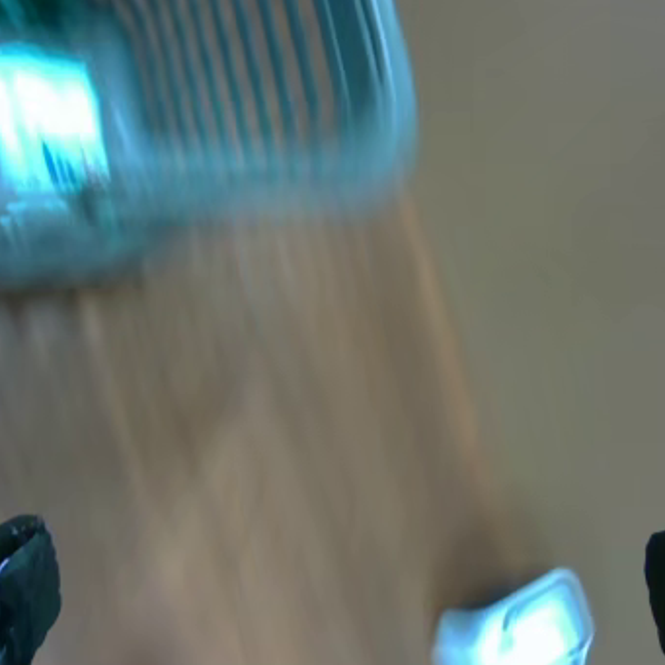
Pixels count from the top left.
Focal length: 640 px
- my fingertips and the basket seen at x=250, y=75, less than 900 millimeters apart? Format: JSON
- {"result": true}
